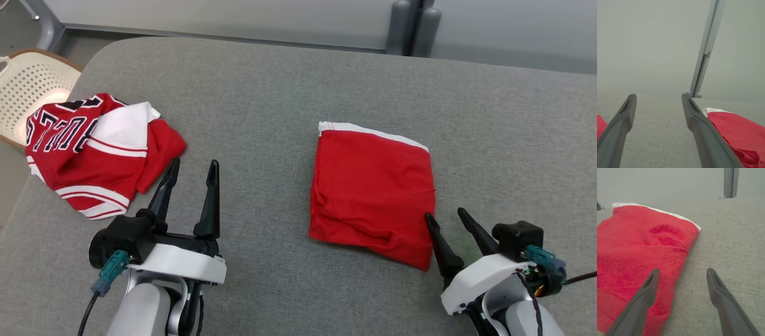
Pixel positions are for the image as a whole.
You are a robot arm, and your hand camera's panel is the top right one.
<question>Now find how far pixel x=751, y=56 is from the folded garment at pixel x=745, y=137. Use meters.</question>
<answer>~0.63 meters</answer>
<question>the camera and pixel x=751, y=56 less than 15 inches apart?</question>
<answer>no</answer>
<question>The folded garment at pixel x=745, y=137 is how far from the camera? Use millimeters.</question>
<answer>Looks like 231 millimeters.</answer>
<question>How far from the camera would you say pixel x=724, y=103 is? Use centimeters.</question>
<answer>Roughly 46 centimeters.</answer>
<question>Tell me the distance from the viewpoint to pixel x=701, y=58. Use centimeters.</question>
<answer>That's 71 centimeters.</answer>
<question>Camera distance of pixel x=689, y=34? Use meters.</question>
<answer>About 0.64 meters.</answer>
